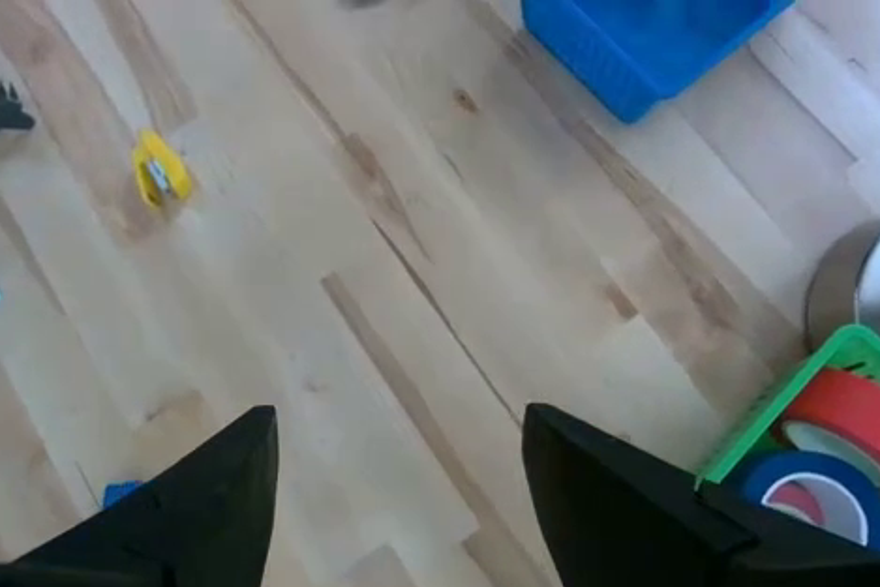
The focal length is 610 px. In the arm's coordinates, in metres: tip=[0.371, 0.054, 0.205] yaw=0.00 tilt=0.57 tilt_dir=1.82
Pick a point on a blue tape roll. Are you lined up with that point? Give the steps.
Blue tape roll: pixel (824, 475)
Going straight down, the gripper lands at: (443, 449)
Gap right in the picture ≈ 0.160 m
Gap up in the picture ≈ -0.012 m
Picture right, in the arm's axes = (cos(yaw), sin(yaw)) = (cos(0.00), sin(0.00)) = (1.000, 0.000)
Picture up, in the arm's axes = (-sin(yaw), cos(yaw)) = (0.000, 1.000)
Move = gap right × picture right + gap up × picture up = 0.160 × (1.000, 0.000) + (-0.012) × (0.000, 1.000) = (0.160, -0.012) m
Goal = tip + move = (0.371, 0.054) + (0.160, -0.012) = (0.531, 0.042) m
Length of the move = √(0.160² + (-0.012)²) = 0.160 m
Lined up (within 0.02 m)? 0.160 ≥ 0.02, so no
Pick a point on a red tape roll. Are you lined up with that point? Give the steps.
Red tape roll: pixel (850, 419)
Going straight down, the gripper lands at: (443, 449)
Gap right in the picture ≈ 0.169 m
Gap up in the picture ≈ 0.012 m
Picture right, in the arm's axes = (cos(yaw), sin(yaw)) = (cos(0.00), sin(0.00)) = (1.000, 0.000)
Picture up, in the arm's axes = (-sin(yaw), cos(yaw)) = (0.000, 1.000)
Move = gap right × picture right + gap up × picture up = 0.169 × (1.000, 0.000) + 0.012 × (0.000, 1.000) = (0.169, 0.012) m
Goal = tip + move = (0.371, 0.054) + (0.169, 0.012) = (0.540, 0.066) m
Length of the move = √(0.169² + 0.012²) = 0.169 m
Lined up (within 0.02 m)? 0.169 ≥ 0.02, so no
